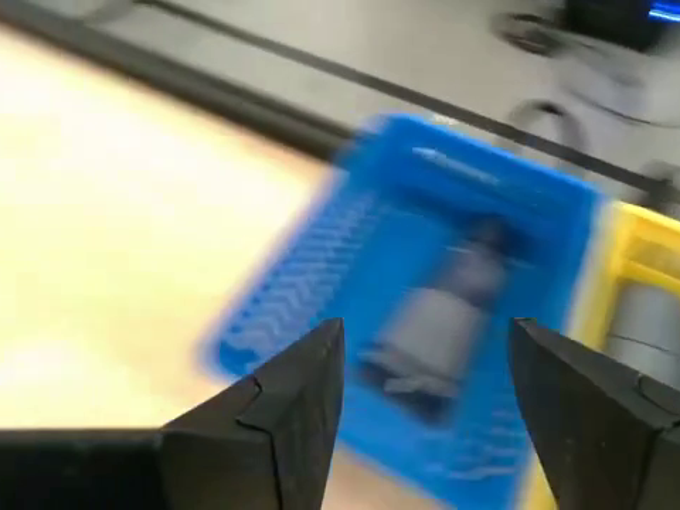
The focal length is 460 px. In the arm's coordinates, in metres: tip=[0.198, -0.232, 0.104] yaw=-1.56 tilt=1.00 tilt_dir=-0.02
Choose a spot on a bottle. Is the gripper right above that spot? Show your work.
Bottle: at (431, 329)
Spot straight below the gripper: (394, 449)
Gap right in the image ≈ 0.017 m
Gap up in the image ≈ 0.050 m
Image right, in the arm's axes = (cos(yaw), sin(yaw)) = (cos(-1.56), sin(-1.56)) = (0.011, -1.000)
Image up, in the arm's axes = (-sin(yaw), cos(yaw)) = (1.000, 0.011)
Move = gap right × image right + gap up × image up = 0.017 × (0.011, -1.000) + 0.050 × (1.000, 0.011) = (0.050, -0.016) m
Goal = tip + move = (0.198, -0.232) + (0.050, -0.016) = (0.248, -0.248) m
Distance to move = √(0.050² + (-0.016)²) = 0.052 m
Lined up (within 0.02 m)? 0.052 ≥ 0.02, so no
